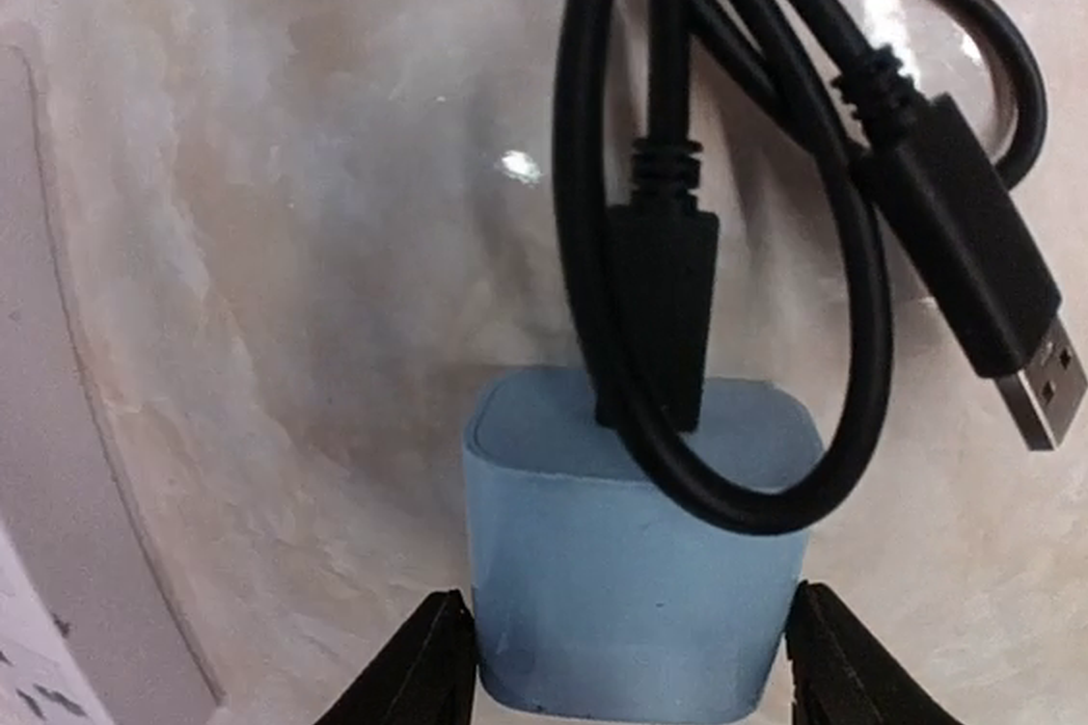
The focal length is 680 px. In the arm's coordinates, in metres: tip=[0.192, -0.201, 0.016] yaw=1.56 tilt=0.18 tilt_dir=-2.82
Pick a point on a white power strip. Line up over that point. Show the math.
White power strip: at (101, 668)
Going straight down, the gripper lands at: (627, 619)
Offset right in the picture ≈ -0.102 m
Offset up in the picture ≈ -0.020 m
Picture right, in the arm's axes = (cos(yaw), sin(yaw)) = (cos(1.56), sin(1.56)) = (0.011, 1.000)
Picture up, in the arm's axes = (-sin(yaw), cos(yaw)) = (-1.000, 0.011)
Move = offset right × picture right + offset up × picture up = -0.102 × (0.011, 1.000) + (-0.020) × (-1.000, 0.011) = (0.019, -0.102) m
Goal = tip + move = (0.192, -0.201) + (0.019, -0.102) = (0.211, -0.303) m
Length of the move = √(0.019² + (-0.102)²) = 0.104 m
Lined up already (within 0.02 m)? 0.104 ≥ 0.02, so no
